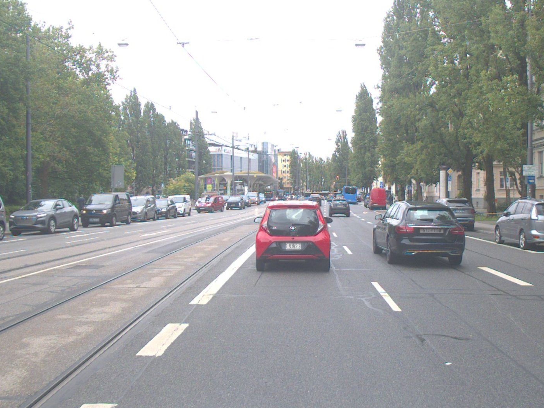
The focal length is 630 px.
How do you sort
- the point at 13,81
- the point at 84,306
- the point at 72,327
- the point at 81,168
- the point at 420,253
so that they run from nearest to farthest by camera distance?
the point at 72,327
the point at 84,306
the point at 420,253
the point at 13,81
the point at 81,168

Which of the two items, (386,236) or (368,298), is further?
(386,236)

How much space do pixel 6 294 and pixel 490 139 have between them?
31.2 m

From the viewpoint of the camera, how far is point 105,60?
73.6 metres

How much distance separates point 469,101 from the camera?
36564 mm

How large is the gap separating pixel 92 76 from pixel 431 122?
39.2 meters

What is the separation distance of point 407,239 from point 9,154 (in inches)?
1368

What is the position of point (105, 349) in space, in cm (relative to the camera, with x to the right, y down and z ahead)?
(-166, 138, 640)

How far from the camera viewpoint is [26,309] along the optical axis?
9009mm

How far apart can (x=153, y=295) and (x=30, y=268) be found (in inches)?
211

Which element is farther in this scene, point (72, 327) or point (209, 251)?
point (209, 251)

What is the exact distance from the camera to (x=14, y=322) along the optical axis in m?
8.02

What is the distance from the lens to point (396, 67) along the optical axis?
7672 centimetres

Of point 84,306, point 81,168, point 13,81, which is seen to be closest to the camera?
point 84,306

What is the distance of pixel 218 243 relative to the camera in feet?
70.5

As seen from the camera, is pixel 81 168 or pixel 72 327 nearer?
pixel 72 327

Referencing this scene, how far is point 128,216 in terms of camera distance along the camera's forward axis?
40.6m

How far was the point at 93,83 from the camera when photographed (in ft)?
232

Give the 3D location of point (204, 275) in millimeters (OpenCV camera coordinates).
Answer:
(-1349, 1379, 12728)

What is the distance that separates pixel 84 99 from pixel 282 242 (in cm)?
5659

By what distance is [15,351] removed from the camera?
6436 mm

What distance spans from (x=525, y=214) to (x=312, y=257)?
35.5ft

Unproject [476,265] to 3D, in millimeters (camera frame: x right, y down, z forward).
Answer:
(4846, 1400, 14682)
